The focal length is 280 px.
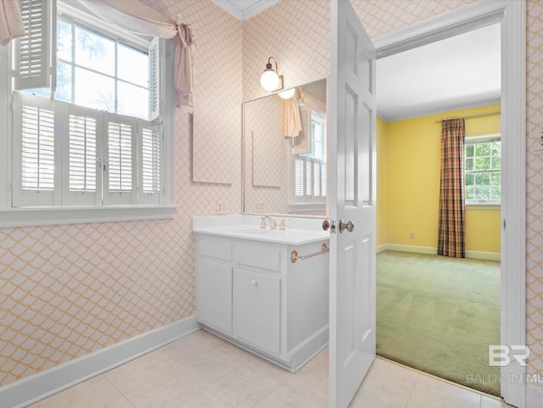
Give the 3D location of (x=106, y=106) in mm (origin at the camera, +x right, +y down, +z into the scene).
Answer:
(-1095, -647, 1886)

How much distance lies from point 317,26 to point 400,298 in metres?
2.73

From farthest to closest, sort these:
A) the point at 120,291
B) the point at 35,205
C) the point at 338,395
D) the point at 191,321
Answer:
1. the point at 191,321
2. the point at 120,291
3. the point at 35,205
4. the point at 338,395

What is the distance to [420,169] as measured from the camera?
5276 millimetres

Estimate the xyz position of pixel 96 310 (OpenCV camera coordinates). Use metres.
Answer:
(-1.11, 0.68, 1.81)

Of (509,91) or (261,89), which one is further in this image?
(261,89)

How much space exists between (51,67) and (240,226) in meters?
1.65

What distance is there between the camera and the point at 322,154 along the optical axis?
222cm

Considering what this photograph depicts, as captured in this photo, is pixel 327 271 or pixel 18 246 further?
pixel 327 271

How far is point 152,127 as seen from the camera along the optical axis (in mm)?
2075

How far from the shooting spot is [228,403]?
1.49 metres

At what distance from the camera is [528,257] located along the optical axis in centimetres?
140

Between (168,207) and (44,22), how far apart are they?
4.11ft

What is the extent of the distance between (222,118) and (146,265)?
4.53ft

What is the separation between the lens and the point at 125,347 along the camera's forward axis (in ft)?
6.28

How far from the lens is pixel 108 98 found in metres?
1.90

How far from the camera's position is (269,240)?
175 centimetres

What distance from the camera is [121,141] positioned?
191 centimetres

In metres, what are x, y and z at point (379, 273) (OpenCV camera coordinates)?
(1.54, 0.99, 3.92)

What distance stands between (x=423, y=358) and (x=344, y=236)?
1190mm

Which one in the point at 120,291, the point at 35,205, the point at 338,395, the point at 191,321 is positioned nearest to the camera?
the point at 338,395

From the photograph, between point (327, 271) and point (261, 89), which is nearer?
point (327, 271)

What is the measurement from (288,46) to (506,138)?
1.73m
